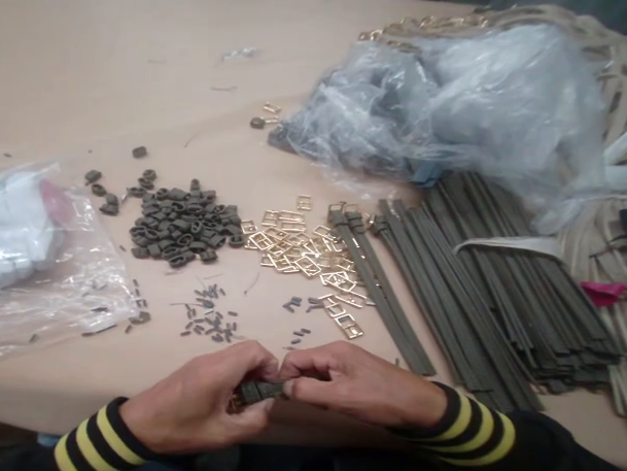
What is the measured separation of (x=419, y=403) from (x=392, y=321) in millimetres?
150

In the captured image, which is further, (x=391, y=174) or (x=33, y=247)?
(x=391, y=174)

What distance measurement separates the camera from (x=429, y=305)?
1.180 feet

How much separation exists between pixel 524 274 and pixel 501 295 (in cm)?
3.8

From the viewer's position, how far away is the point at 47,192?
1.070 ft

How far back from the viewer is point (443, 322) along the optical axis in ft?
1.14

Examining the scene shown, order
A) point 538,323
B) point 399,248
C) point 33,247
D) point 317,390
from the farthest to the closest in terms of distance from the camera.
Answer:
point 399,248
point 538,323
point 33,247
point 317,390

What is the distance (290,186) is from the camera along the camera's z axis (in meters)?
0.46

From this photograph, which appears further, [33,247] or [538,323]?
[538,323]

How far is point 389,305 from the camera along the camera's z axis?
352 mm

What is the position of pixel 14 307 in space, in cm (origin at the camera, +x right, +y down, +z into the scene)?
(-28.7, 8.9, 26.0)

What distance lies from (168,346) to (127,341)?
40 millimetres

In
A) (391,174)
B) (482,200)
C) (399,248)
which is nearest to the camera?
(399,248)

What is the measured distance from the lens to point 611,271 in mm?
384

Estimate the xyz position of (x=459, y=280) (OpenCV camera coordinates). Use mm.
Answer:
(153, 67, 380)

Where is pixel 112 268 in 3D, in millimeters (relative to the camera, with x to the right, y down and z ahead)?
(-211, 44, 310)

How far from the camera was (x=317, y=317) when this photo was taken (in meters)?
0.33

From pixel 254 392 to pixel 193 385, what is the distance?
5.0 cm

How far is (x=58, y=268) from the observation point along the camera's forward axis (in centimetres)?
29.6

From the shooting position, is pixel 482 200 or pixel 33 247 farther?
pixel 482 200

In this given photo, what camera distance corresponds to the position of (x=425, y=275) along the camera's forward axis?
15.23 inches

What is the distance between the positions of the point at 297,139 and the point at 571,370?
0.42 metres

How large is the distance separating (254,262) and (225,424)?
0.22 meters
